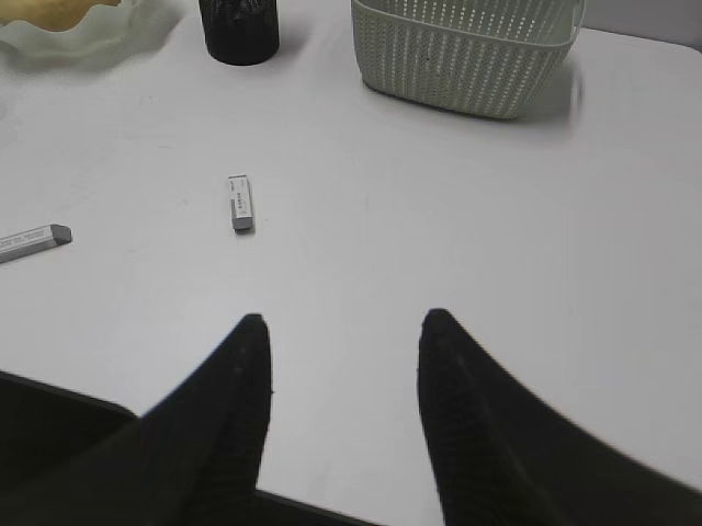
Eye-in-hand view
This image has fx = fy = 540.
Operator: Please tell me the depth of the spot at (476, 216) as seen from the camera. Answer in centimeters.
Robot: 43.2 centimeters
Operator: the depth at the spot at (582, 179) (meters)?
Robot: 0.463 meters
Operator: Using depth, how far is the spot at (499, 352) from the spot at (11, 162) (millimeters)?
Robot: 413 millimeters
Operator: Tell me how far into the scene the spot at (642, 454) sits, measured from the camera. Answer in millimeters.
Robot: 324 millimeters
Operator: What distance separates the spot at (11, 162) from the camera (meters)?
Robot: 0.447 meters
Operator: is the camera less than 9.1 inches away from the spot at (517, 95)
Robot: No
